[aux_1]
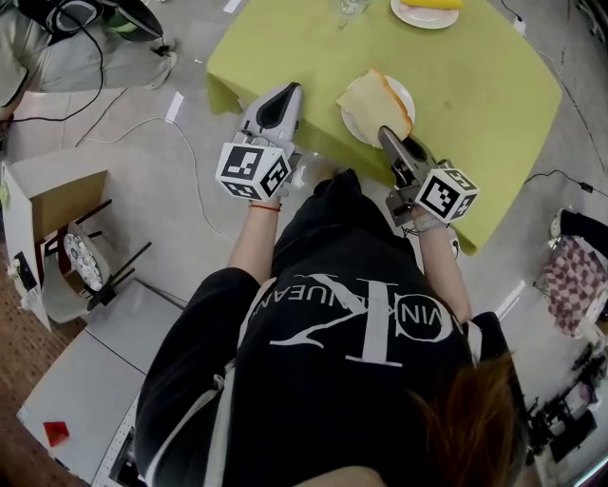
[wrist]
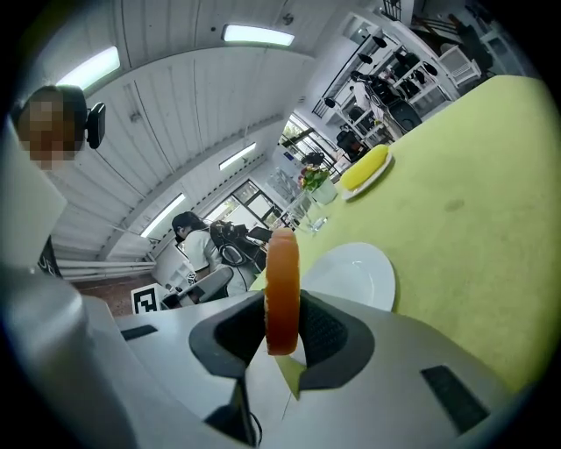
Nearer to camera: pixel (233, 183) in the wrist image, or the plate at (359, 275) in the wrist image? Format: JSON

{"answer": "plate at (359, 275) in the wrist image"}

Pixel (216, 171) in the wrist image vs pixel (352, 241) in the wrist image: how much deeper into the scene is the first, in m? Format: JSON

{"answer_m": 3.1}

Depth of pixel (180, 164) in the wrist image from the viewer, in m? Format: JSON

{"answer_m": 2.0}

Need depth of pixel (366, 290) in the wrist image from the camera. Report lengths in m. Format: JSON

{"answer_m": 0.1}

